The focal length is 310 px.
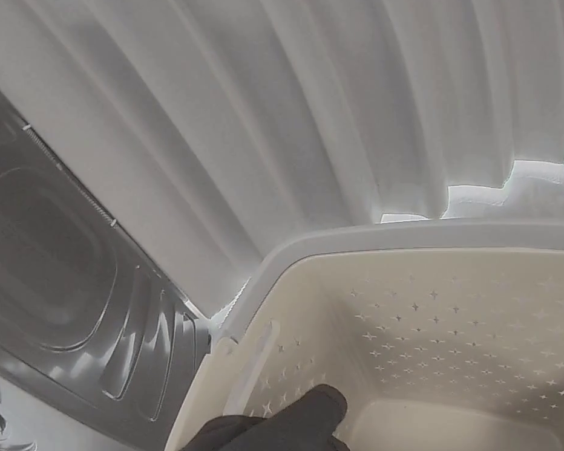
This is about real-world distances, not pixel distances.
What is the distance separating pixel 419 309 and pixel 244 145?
1.498ft

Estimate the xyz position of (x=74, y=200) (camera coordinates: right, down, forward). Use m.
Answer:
(-0.365, -0.063, 0.498)

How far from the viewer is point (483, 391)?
1.136ft

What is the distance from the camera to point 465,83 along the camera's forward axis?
595 millimetres

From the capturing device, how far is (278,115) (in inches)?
23.79

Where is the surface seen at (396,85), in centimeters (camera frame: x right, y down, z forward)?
(20.7, -25.6, 56.5)

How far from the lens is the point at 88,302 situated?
1.353 ft

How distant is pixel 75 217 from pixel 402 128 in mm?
618

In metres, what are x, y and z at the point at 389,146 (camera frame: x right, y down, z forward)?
(0.216, -0.164, 0.647)

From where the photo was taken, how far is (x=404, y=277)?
0.286 m

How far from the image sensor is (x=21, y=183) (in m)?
0.393

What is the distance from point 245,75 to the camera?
0.573 metres

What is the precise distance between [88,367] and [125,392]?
3.05 inches

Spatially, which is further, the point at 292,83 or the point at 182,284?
the point at 182,284

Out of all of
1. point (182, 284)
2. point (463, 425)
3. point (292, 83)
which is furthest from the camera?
point (182, 284)

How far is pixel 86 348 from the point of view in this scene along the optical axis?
362 millimetres

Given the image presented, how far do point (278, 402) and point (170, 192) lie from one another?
49.7 centimetres

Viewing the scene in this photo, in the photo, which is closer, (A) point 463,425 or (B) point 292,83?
(A) point 463,425

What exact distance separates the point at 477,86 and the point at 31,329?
0.858 metres

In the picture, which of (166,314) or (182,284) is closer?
(166,314)

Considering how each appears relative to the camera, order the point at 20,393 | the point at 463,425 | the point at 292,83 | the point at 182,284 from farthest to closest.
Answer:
the point at 182,284, the point at 292,83, the point at 463,425, the point at 20,393

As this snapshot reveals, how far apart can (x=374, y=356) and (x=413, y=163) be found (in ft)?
1.387

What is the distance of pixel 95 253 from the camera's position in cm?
48.6
